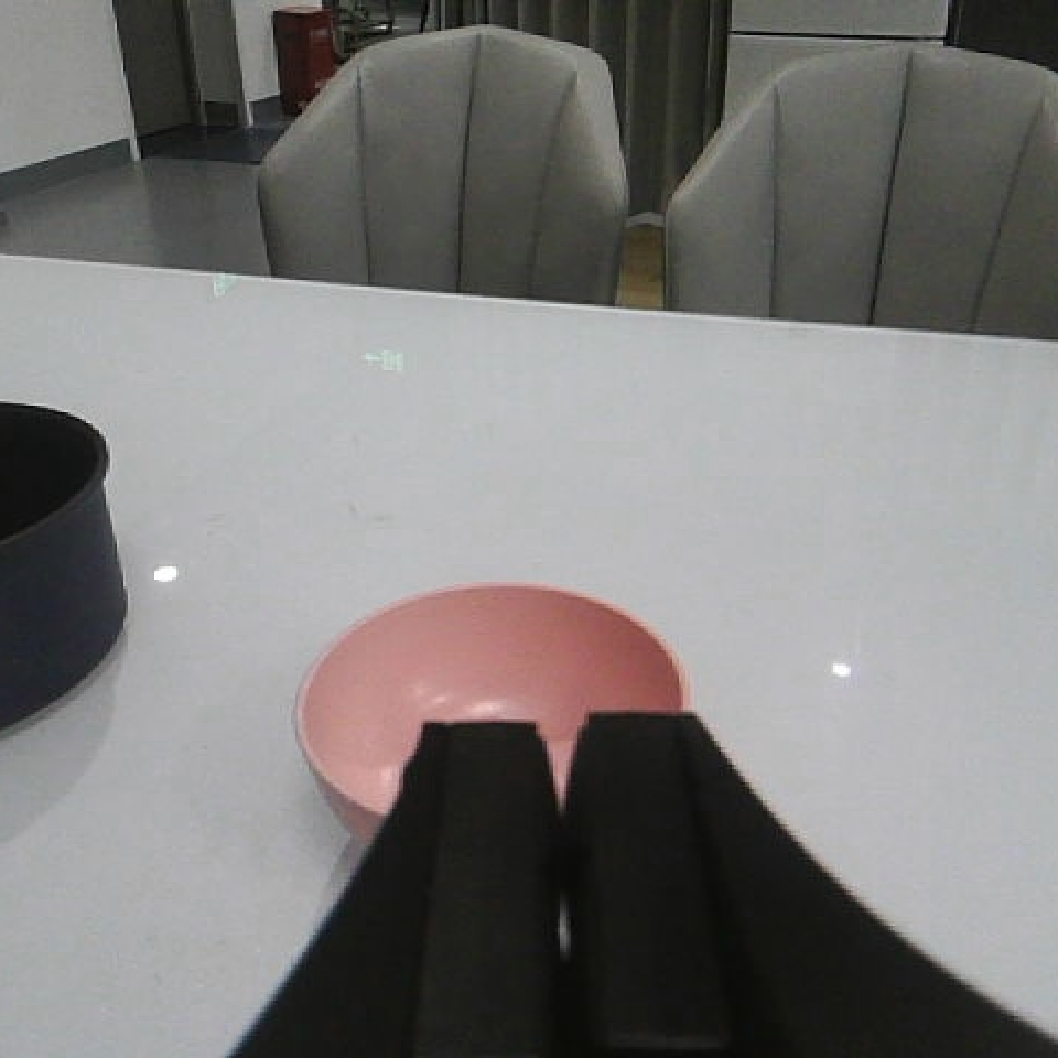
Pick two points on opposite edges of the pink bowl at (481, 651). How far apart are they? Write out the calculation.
Physical span ≈ 13.8 cm
Edges: (298, 739), (666, 648)
Apparent span = √((666 - 298)² + (739 - 648)²) = 379 px
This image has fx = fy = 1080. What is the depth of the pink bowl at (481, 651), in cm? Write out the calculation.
Distance from the camera = focal length × physical span / apparent span = 1080 × 13.8 / 379 = 39.3 cm
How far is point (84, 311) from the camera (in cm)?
90.9
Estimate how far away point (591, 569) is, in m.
0.553
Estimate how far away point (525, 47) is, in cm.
135.8
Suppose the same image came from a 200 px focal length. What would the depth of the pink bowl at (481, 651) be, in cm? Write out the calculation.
Distance from the camera = focal length × physical span / apparent span = 200 × 13.8 / 379 = 7.3 cm
